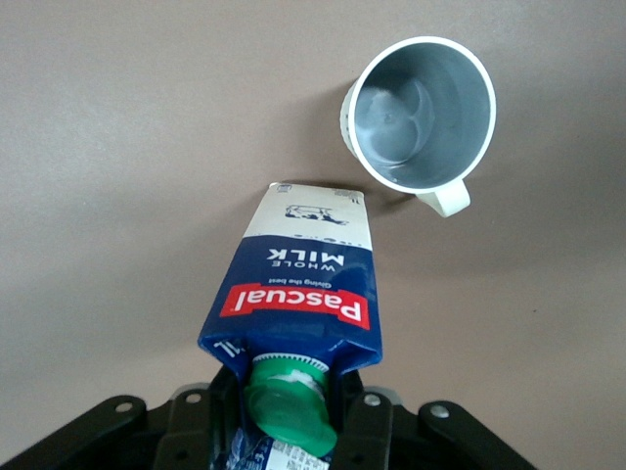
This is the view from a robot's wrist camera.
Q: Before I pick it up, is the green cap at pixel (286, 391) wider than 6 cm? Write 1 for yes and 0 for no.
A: 0
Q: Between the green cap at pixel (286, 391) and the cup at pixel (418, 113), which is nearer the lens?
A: It's the green cap.
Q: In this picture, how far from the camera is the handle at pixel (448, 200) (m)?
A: Maybe 0.233 m.
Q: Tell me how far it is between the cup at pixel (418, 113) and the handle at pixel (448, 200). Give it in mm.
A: 96 mm or so.
